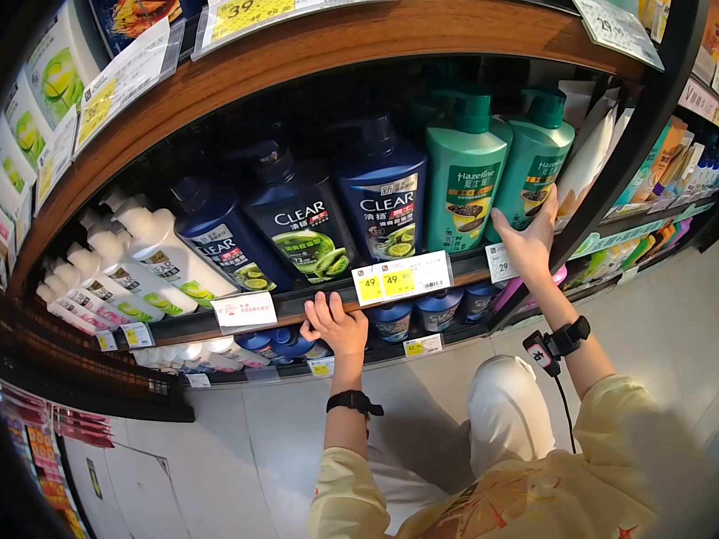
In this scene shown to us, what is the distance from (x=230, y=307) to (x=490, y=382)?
16.75 inches

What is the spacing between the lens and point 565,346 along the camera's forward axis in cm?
26.1

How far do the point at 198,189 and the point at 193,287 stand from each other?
0.158 m

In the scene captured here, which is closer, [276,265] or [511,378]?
[276,265]

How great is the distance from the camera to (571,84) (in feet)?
0.628

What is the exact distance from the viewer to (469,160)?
0.713ft

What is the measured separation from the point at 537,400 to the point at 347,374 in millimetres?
330

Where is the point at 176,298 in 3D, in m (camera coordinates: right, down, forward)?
(-0.296, 0.046, 0.371)

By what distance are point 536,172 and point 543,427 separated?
0.427 metres

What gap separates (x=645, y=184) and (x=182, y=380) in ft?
4.154

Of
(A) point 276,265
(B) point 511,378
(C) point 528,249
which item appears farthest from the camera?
(B) point 511,378

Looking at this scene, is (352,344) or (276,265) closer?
(276,265)

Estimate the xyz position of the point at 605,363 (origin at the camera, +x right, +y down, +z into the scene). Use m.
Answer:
(0.291, 0.119, 0.218)

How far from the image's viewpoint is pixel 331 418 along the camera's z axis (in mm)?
330

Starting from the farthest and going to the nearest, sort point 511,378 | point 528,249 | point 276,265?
1. point 511,378
2. point 276,265
3. point 528,249

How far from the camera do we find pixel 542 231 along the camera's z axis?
0.935ft

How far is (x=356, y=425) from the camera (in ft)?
1.054

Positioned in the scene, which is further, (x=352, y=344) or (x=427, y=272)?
(x=352, y=344)

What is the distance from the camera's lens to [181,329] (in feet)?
1.298

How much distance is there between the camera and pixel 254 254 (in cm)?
30.4

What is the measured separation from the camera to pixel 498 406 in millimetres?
372

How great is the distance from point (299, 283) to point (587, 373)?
0.407 m

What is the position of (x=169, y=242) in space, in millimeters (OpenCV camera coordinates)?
(-217, -28, 256)
